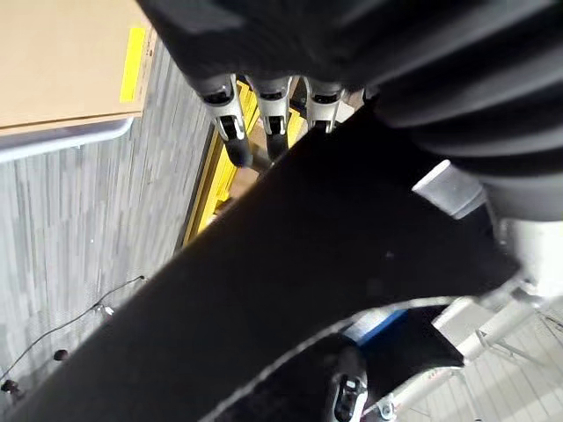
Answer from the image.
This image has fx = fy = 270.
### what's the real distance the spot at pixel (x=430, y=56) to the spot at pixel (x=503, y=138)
The estimated distance from the spot at pixel (x=503, y=138) to the spot at pixel (x=430, y=56) is 2.8 centimeters.

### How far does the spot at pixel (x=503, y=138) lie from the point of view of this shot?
The spot at pixel (x=503, y=138) sits 7.1 centimeters from the camera.

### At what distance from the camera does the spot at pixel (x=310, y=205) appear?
Relative to the camera, the spot at pixel (x=310, y=205) sits at a depth of 10.0 centimeters.

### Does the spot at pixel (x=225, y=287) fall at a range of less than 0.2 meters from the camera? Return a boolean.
true

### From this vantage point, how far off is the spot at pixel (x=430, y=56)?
Relative to the camera, the spot at pixel (x=430, y=56) sits at a depth of 6.9 centimeters.

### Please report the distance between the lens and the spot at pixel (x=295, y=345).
The spot at pixel (x=295, y=345) sits 7.9 centimeters from the camera.

